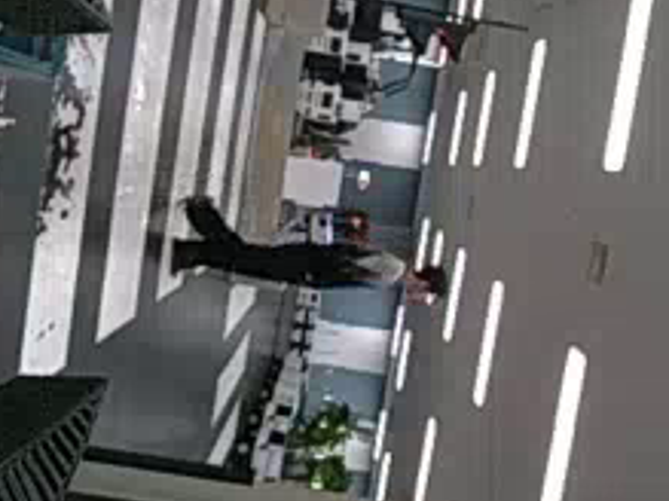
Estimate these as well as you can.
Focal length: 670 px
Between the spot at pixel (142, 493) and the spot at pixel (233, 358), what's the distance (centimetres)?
473.7 cm
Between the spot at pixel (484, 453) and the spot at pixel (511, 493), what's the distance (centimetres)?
97.1 cm
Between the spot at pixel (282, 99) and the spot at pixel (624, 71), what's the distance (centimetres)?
416.9 cm
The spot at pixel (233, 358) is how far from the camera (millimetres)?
7758 mm
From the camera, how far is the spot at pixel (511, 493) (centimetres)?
520.7 cm
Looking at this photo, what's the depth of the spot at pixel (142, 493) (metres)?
3.033 m
